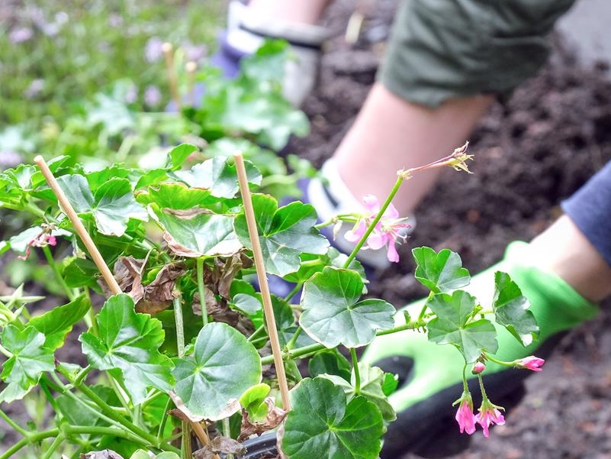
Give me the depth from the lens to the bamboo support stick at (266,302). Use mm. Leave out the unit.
739
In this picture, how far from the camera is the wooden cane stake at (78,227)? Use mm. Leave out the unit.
727
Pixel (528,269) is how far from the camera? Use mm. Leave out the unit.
1056
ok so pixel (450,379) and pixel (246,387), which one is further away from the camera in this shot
pixel (450,379)
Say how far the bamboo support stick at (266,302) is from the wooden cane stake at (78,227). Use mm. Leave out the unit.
107
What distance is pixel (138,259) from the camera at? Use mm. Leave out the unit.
798
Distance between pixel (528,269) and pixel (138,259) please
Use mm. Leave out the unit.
380
